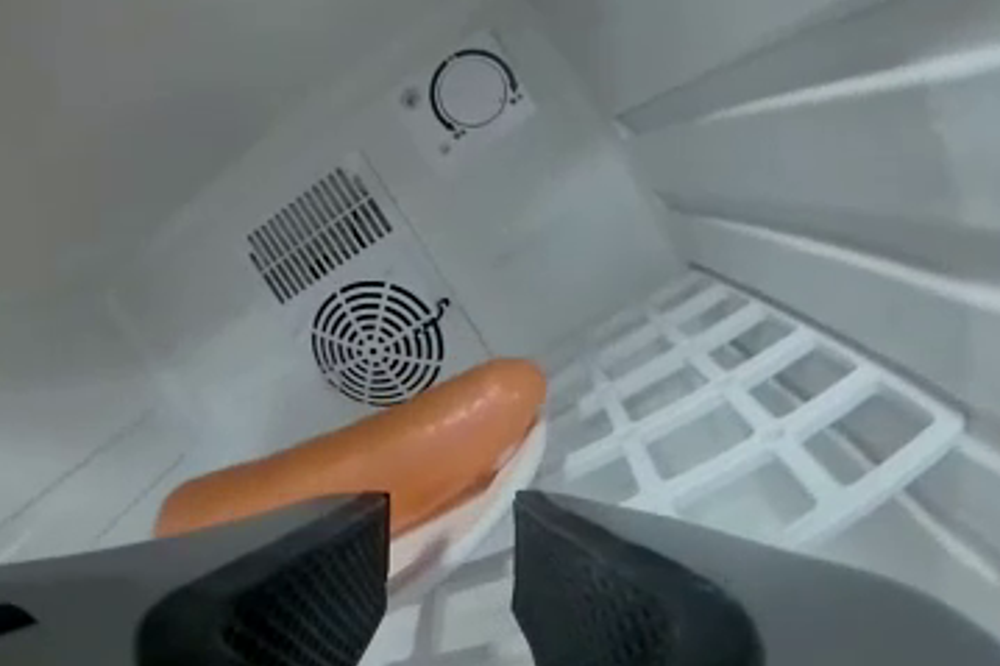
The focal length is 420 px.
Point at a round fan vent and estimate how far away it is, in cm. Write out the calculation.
Location: (380, 338)
Edge pixels: (312, 340), (443, 347)
Apparent size = sqrt((443 - 312)^2 + (347 - 340)^2) = 131 px
Real size: about 8.2 cm
Depth = focal length * real size / apparent size = 420 * 8.2 / 131 = 26.3 cm
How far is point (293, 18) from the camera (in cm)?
13.6
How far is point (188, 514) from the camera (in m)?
0.142
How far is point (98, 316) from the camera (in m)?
0.253
